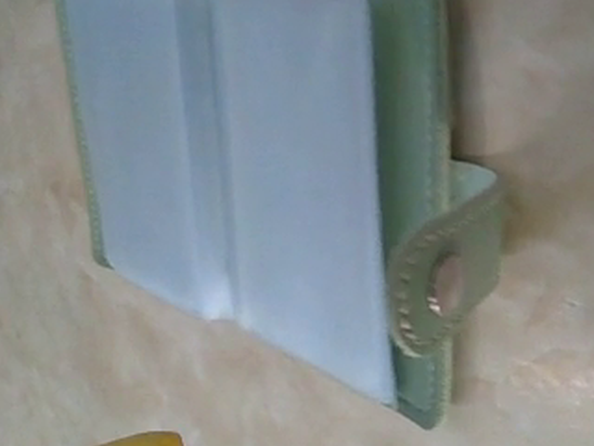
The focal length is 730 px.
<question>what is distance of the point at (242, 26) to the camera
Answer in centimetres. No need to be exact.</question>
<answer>18 centimetres</answer>
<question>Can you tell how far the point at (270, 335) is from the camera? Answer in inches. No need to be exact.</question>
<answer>8 inches</answer>
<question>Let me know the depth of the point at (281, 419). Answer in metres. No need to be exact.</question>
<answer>0.23 metres</answer>
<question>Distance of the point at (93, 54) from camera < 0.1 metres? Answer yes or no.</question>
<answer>no</answer>
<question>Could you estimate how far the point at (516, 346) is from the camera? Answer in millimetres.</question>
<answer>152 millimetres</answer>
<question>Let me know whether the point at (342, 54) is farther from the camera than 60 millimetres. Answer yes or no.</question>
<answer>yes</answer>
